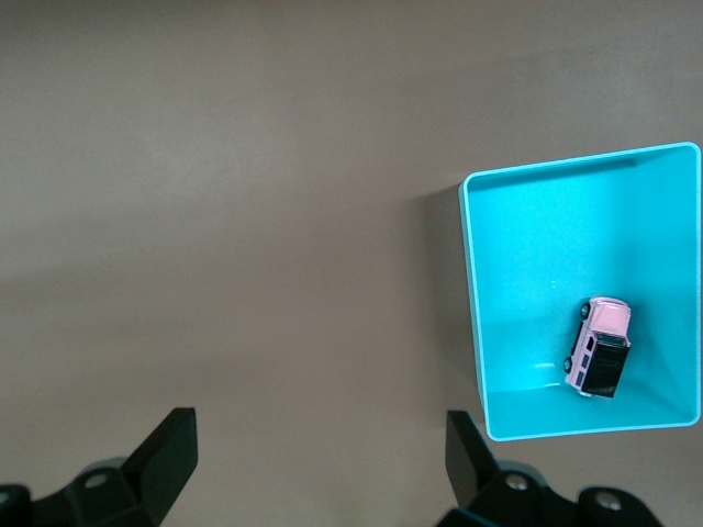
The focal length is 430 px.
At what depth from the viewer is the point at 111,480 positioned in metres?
0.107

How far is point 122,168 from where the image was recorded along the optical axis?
1.842 feet

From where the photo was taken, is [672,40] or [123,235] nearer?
[672,40]

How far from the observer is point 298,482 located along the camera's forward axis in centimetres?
63.4

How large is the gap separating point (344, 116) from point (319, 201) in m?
0.109

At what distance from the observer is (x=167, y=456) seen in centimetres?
12.7

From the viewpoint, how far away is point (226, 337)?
601 millimetres

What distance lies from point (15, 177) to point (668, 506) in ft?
3.282

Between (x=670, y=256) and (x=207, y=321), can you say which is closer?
(x=670, y=256)

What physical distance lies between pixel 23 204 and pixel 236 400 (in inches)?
15.84

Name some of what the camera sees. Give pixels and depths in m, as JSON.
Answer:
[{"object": "bin", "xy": [475, 318], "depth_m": 0.500}]

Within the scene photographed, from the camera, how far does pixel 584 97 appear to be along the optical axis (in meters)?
0.493

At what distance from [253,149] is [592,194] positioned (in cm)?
42.5

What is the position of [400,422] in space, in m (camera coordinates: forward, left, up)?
(0.601, -0.065, -0.222)

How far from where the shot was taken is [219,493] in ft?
2.125

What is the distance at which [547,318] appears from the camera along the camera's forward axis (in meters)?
0.549

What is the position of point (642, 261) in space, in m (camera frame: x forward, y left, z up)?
(0.512, -0.350, 0.004)
